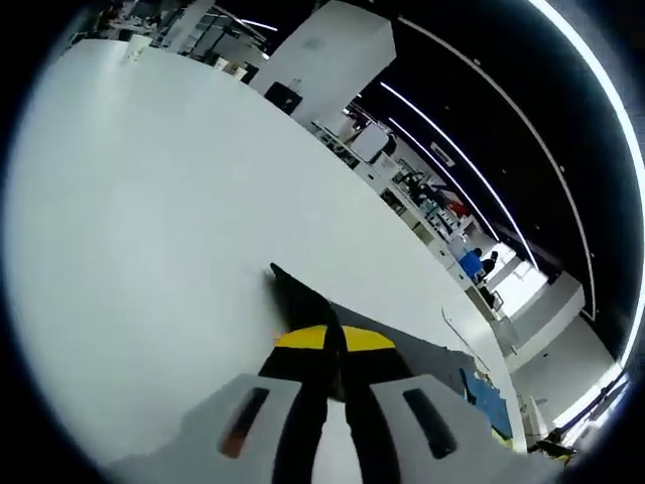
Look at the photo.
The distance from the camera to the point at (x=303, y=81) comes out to 198.5 cm.
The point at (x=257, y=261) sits 17.4 cm from the camera.
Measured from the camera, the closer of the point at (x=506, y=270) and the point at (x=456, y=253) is the point at (x=456, y=253).
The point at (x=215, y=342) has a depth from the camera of 9.9 cm.
